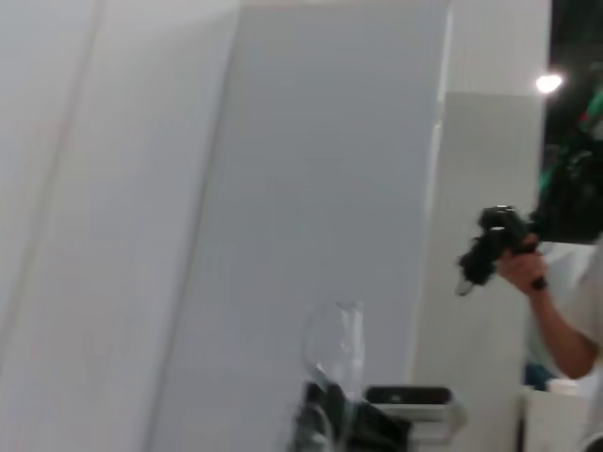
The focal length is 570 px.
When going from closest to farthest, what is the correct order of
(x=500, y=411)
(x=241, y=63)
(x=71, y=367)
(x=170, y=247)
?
1. (x=71, y=367)
2. (x=170, y=247)
3. (x=241, y=63)
4. (x=500, y=411)

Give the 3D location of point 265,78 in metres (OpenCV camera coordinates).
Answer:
(-0.055, -0.273, 1.046)

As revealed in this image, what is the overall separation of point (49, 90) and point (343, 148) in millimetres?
504

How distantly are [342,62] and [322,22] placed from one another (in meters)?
0.095

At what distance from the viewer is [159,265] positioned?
0.891 m

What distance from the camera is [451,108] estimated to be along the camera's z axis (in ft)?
6.641

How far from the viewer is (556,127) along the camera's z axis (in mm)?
4894

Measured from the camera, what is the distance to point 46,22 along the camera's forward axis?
59.8 centimetres

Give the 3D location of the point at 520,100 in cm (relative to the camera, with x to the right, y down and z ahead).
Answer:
(77.0, -44.0, 198.2)

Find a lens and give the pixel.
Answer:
(335, 345)

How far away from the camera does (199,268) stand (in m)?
0.979

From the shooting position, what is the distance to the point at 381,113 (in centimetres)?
98.2

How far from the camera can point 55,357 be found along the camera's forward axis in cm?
66.2

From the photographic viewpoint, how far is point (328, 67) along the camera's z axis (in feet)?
3.368

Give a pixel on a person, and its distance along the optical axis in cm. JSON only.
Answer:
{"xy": [561, 339], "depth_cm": 110.1}

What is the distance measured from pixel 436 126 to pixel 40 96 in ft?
2.026

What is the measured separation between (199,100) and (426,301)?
114.5 centimetres

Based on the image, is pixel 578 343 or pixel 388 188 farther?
pixel 578 343

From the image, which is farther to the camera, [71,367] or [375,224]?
[375,224]
